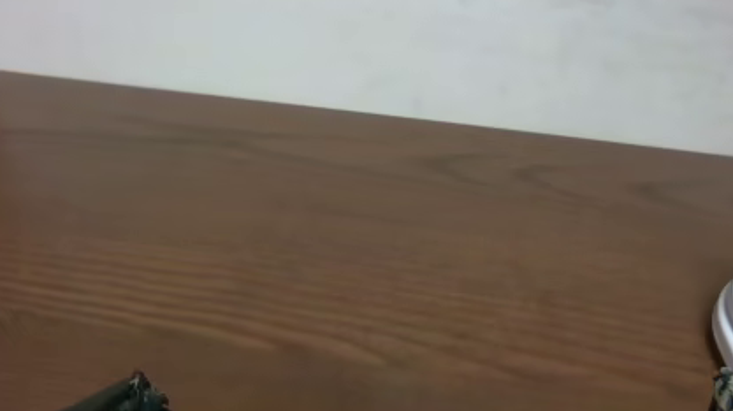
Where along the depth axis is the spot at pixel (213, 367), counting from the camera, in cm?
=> 31.6
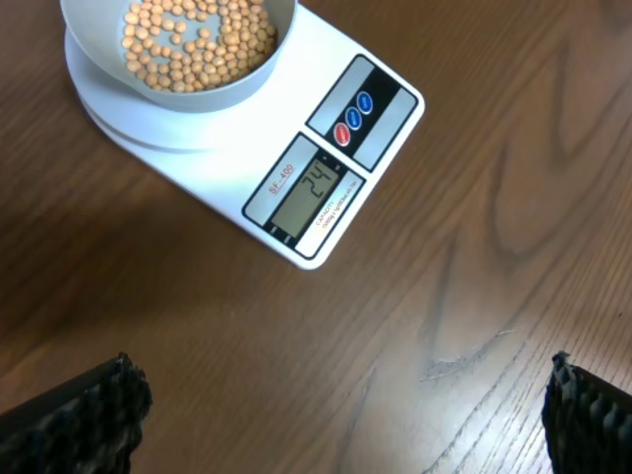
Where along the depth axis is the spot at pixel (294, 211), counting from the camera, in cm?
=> 27.8
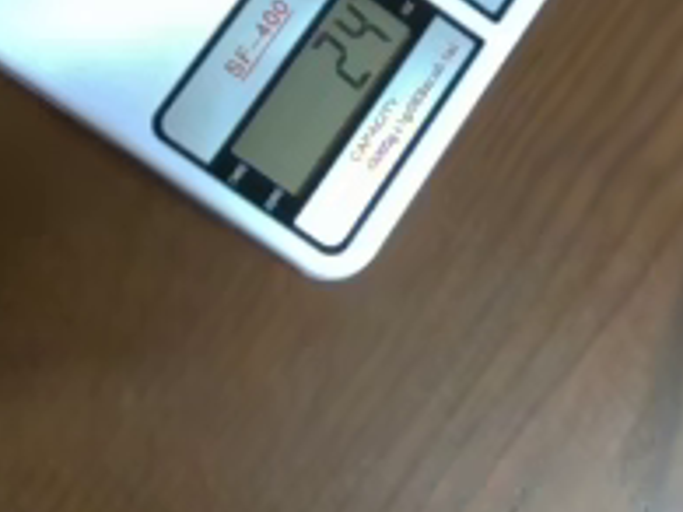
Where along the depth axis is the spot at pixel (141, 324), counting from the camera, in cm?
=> 28.8
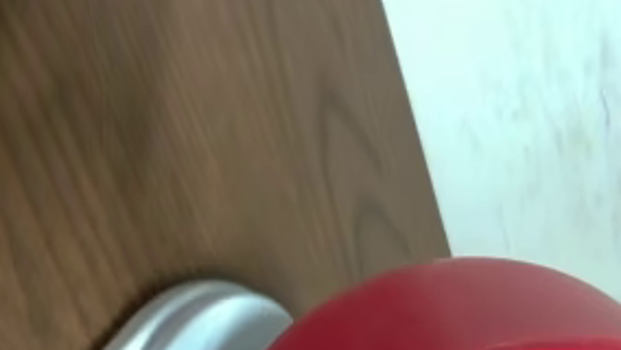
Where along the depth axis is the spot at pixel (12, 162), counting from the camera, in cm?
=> 27.4
